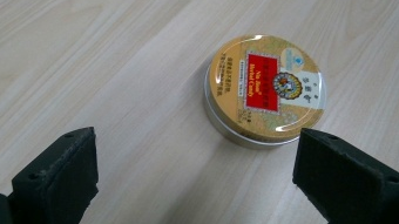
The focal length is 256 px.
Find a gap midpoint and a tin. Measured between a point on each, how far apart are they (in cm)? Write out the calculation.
Gap midpoint: at (213, 193), depth ≈ 14.6 cm
Tin: at (264, 89), depth ≈ 14.6 cm
Difference in the image plane ≈ 6.6 cm
Depth difference = 14.6 − 14.6 = 0.0 cm
Straight-line distance = √(difference in the image plane² + depth difference²) = √(6.6² + 0.0²) = 6.6 cm
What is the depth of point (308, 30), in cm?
19.8
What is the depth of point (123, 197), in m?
0.142
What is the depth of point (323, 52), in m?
0.191
